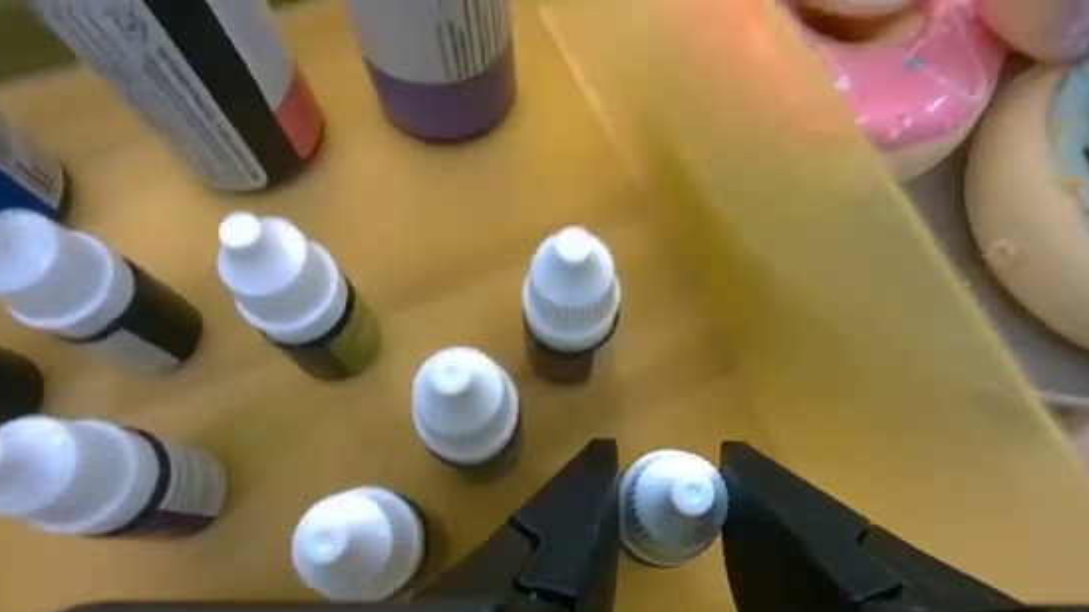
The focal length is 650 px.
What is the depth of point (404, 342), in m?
0.14
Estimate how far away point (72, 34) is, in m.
0.10
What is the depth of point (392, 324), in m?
0.14
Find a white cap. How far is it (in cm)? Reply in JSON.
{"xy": [362, 533], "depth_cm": 9.1}
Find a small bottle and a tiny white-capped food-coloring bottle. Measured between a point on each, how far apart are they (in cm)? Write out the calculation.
Small bottle: at (301, 301), depth ≈ 10.7 cm
Tiny white-capped food-coloring bottle: at (88, 477), depth ≈ 9.4 cm
Offset in the image plane ≈ 3.7 cm
Depth offset = 10.7 − 9.4 = 1.3 cm
Distance = √(offset in the image plane² + depth offset²) = √(3.7² + 1.3²) = 3.9 cm
